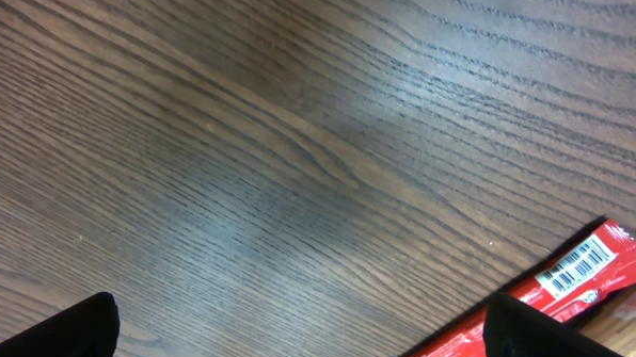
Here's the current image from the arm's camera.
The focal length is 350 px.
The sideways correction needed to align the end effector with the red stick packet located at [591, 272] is 14.2 cm right.
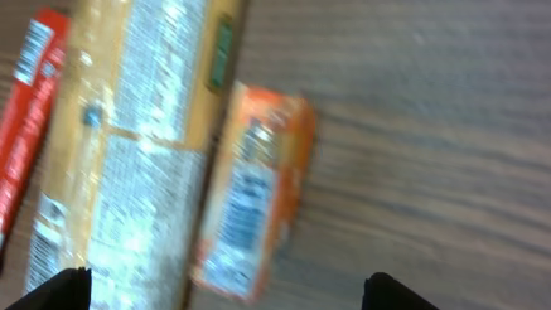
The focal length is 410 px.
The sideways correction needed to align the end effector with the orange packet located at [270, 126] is 1.4 cm right.
